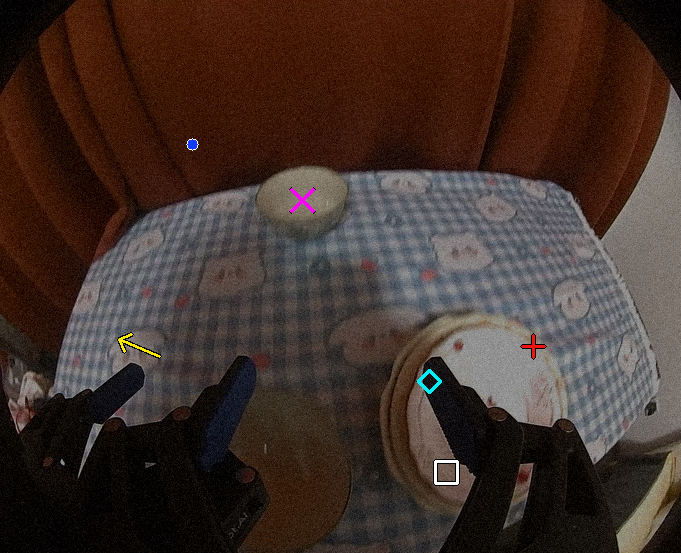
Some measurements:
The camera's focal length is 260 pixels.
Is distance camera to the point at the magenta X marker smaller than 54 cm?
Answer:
Yes
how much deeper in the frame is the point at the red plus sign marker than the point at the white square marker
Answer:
Around 5.4 cm
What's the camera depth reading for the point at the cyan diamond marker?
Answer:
Around 10.7 cm
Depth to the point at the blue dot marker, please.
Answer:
Around 35.3 cm
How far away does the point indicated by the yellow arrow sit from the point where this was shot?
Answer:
Around 28.3 cm
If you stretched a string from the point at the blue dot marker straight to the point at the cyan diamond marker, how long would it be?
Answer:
Around 48.9 cm
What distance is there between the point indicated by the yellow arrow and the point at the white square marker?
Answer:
Around 43.8 cm
